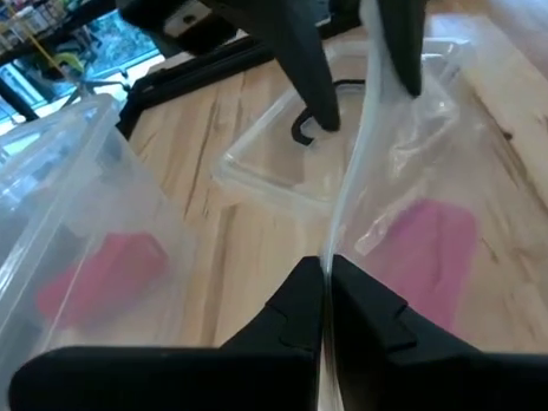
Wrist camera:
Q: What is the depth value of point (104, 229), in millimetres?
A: 272mm
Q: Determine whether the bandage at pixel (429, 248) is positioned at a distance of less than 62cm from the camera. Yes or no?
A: yes
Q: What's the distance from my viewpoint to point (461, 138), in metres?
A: 0.319m
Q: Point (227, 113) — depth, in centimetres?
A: 51.4cm
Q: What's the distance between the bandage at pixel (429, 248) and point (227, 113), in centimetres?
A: 33.9cm
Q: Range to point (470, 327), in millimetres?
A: 221mm
